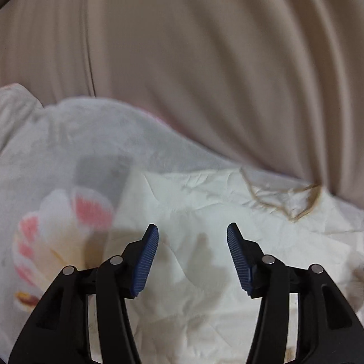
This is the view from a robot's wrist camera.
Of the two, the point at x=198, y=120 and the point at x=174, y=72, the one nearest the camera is the point at x=174, y=72.
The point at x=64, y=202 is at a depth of 0.20 metres.
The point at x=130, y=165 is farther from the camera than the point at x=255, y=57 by 0.08 metres.
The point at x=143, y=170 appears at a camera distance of 0.27 metres.
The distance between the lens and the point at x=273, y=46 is 0.16 metres.
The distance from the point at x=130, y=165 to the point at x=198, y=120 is 0.14 metres.
